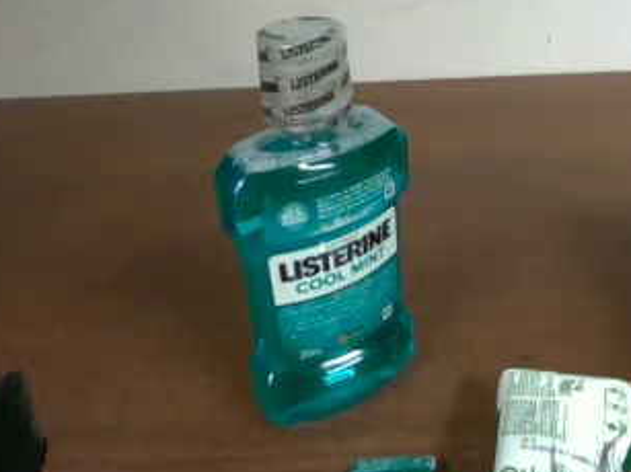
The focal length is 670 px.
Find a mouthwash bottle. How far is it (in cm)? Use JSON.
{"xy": [311, 179], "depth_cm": 23.8}
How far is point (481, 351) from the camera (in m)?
0.328
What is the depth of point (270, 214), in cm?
23.7
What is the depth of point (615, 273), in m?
0.374
